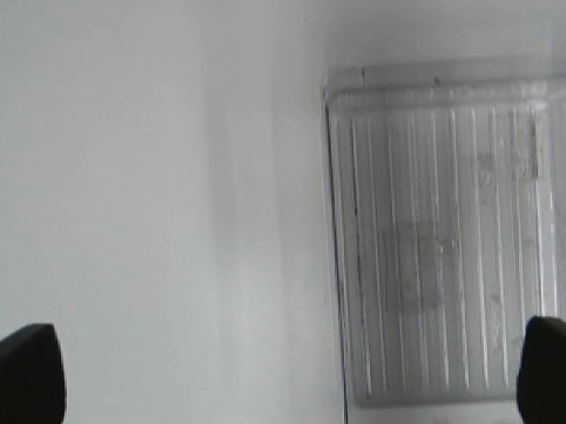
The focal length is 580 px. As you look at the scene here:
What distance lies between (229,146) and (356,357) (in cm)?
14.2

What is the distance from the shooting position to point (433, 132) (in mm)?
326

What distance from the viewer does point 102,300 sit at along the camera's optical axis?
33.7 cm

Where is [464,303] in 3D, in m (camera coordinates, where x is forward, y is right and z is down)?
(0.331, 0.104, 0.052)

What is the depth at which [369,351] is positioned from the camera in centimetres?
33.4

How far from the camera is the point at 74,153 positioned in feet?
1.092

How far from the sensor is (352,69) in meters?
0.326

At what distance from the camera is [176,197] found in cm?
33.2

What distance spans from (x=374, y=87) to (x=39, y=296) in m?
0.225

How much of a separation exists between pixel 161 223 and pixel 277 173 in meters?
0.073

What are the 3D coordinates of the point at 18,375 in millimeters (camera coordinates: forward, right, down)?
(102, -46, 28)

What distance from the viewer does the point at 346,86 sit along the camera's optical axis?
326 mm

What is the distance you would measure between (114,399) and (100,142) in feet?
0.487

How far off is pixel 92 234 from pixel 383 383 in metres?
0.188

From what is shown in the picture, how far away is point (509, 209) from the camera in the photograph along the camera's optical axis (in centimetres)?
32.7

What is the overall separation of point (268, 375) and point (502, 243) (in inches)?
6.03

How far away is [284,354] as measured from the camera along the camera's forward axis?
33.5 centimetres

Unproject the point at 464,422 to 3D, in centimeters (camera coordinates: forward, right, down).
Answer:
(33.4, 10.4, 12.1)
